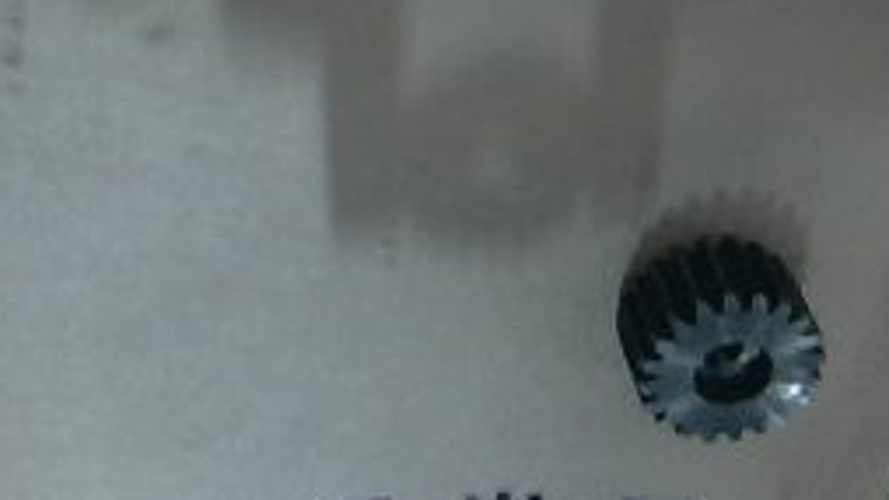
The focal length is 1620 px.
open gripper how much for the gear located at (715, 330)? Best guess: 21 millimetres.
